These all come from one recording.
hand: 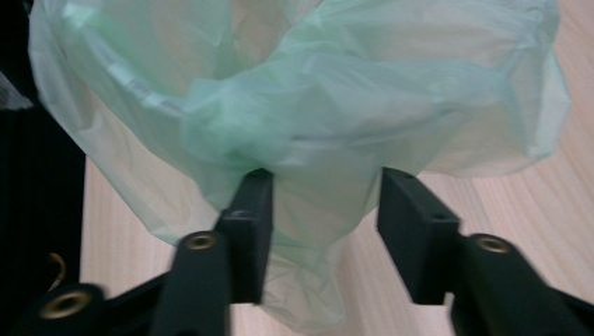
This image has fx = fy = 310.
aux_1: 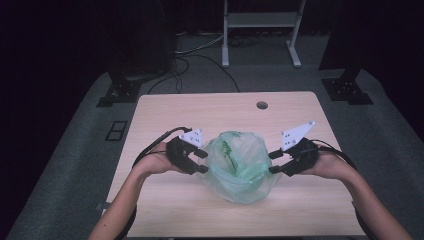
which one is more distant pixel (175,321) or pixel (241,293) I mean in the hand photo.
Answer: pixel (241,293)
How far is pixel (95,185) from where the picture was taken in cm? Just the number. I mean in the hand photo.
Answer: 23.4
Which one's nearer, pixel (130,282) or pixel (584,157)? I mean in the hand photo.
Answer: pixel (130,282)
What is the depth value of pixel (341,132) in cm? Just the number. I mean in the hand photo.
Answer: 9.5
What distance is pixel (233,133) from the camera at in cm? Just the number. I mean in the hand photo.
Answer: 9.3
